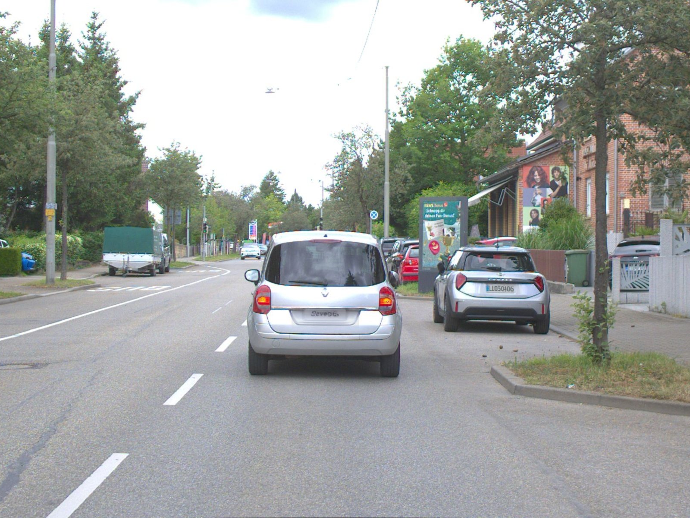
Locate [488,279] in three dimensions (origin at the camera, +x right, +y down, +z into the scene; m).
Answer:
(2.34, 0.33, 24.09)

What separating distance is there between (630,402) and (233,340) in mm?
9174

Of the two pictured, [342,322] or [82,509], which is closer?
[82,509]

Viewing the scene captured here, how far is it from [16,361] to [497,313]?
870 centimetres

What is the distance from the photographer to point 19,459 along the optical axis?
33.7 feet

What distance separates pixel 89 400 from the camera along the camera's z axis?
549 inches

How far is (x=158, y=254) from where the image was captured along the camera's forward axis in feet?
208

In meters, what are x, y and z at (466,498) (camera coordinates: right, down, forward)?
(0.74, 1.44, 8.99)

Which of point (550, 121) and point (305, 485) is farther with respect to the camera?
point (550, 121)

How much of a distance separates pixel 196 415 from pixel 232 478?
11.6 feet

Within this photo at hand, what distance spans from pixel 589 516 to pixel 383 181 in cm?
7098

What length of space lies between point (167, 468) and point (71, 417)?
306 centimetres

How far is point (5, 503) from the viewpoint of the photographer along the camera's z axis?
8.60 meters

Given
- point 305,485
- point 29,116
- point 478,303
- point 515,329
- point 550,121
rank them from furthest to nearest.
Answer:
point 29,116 → point 515,329 → point 478,303 → point 550,121 → point 305,485

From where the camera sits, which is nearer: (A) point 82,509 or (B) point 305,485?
(A) point 82,509

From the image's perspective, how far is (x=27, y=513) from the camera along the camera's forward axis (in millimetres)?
8231

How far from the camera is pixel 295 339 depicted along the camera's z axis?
15077 mm

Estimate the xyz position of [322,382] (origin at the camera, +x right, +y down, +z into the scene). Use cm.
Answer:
(-24, 131, 1578)

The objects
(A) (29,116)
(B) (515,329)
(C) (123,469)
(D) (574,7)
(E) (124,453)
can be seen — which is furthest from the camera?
(A) (29,116)

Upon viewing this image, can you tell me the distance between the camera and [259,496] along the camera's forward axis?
896 centimetres

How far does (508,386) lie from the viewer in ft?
51.0

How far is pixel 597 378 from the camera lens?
48.7 feet

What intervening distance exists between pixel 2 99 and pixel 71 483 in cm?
2249
